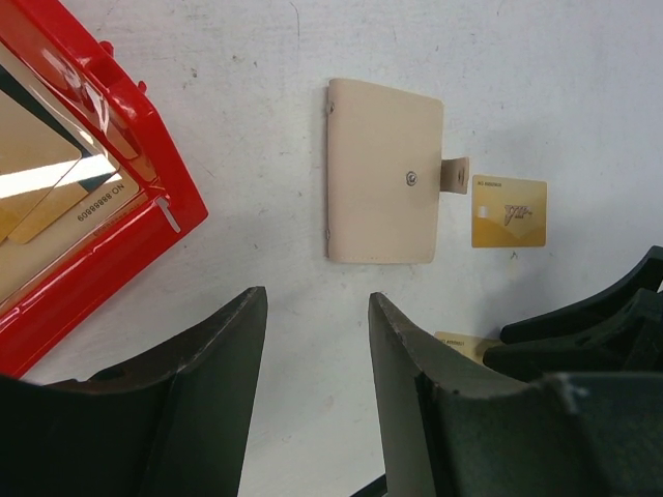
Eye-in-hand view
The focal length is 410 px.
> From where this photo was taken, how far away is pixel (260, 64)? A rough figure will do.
22 cm
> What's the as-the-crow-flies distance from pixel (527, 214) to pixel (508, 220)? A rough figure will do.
2 cm
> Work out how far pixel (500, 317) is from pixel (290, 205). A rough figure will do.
19 cm
